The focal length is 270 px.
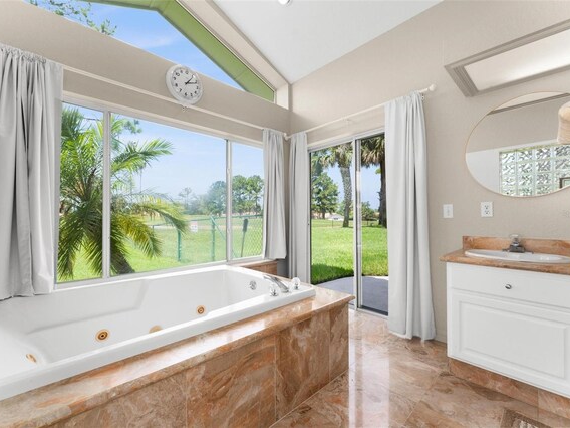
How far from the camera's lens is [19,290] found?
167 cm

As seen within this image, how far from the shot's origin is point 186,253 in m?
2.86

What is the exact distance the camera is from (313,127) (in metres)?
3.45

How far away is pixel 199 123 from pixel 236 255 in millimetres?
1620

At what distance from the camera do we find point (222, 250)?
3221 millimetres

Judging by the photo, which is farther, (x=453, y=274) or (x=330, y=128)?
(x=330, y=128)

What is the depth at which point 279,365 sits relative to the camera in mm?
1406

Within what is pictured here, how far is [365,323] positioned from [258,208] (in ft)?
6.04

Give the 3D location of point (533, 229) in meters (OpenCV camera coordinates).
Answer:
(1.72, 0.11, 1.91)

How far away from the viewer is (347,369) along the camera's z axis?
73.9 inches

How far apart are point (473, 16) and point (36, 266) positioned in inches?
145

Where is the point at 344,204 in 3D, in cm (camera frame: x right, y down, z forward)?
(71, -11, 323)

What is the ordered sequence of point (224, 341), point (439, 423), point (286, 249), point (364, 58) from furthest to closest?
point (286, 249), point (364, 58), point (439, 423), point (224, 341)

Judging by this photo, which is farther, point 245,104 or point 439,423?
point 245,104

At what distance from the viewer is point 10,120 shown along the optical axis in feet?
5.51

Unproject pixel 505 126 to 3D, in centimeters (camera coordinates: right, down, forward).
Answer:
(162, -65, 202)

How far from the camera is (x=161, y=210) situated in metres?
2.65

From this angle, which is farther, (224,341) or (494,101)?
(494,101)

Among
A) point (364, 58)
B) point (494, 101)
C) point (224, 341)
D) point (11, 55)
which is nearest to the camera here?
point (224, 341)

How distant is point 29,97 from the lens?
1758 mm

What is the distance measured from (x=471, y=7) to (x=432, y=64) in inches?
17.0

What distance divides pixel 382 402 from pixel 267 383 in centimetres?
75

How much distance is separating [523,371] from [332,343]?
41.2 inches
